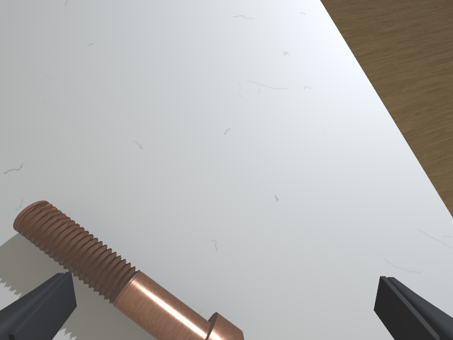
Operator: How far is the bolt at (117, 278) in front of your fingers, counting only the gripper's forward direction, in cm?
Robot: 0.9 cm
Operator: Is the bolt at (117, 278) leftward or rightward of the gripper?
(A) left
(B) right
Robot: A
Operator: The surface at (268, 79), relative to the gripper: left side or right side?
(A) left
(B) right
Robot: B
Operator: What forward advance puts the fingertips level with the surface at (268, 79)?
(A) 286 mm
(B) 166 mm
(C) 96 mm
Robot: C
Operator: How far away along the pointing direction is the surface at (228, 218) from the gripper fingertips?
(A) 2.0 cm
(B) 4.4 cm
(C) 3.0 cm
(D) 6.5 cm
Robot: B
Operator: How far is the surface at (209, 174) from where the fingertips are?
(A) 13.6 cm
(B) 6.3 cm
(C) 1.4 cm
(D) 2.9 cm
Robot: B
